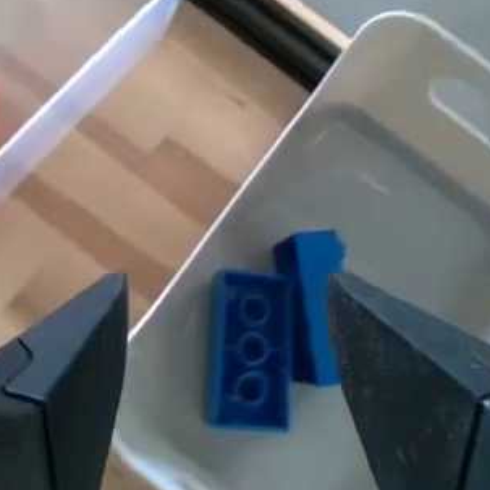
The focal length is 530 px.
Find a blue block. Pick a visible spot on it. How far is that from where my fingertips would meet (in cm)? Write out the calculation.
Where the fingertips would meet: pixel (233, 293), depth ≈ 10.9 cm
Blue block: pixel (249, 354), depth ≈ 22.4 cm
Forward = object depth − fingertip depth = 22.4 − 10.9 = 11.5 cm
Right of the fingertips ≈ 1.8 cm
Down from the fingertips ≈ 4.6 cm
Total distance = √(forward² + right² + down²) = √(11.5² + 1.8² + 4.6²) = 12.5 cm
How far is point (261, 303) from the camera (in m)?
0.227
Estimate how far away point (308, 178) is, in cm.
26.9
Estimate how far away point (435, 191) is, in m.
0.276
